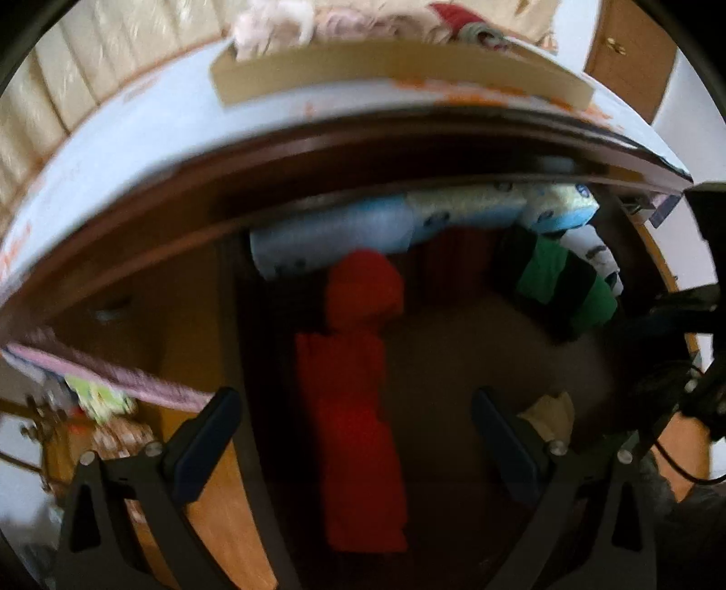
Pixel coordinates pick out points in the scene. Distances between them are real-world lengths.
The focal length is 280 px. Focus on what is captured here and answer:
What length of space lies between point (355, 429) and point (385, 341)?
8.7 cm

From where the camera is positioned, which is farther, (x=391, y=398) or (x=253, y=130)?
(x=391, y=398)

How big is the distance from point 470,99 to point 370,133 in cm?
6.6

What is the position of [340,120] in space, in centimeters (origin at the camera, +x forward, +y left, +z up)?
(10.0, 0.7, 8.2)

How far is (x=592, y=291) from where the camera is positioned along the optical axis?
18.3 centimetres

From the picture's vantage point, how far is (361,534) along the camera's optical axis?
0.393 feet

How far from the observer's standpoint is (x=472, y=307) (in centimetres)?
23.2

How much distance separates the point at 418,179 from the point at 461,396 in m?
0.163

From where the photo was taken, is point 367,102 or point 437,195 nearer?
point 367,102

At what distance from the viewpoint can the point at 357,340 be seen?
180 millimetres

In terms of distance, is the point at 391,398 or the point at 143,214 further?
the point at 391,398

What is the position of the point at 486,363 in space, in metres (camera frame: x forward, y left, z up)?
(0.212, -0.110, -0.045)

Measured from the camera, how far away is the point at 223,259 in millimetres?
164

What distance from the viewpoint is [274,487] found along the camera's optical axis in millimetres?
117

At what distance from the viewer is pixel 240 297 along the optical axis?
0.163m

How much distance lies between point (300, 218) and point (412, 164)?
9.8 cm

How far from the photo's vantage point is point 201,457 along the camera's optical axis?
0.230 feet

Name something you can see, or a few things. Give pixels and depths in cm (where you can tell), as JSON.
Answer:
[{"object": "board", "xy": [381, 64]}, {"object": "beige roll", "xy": [551, 415], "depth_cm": 16.4}, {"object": "open drawer", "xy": [454, 372], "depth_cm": 21.0}]
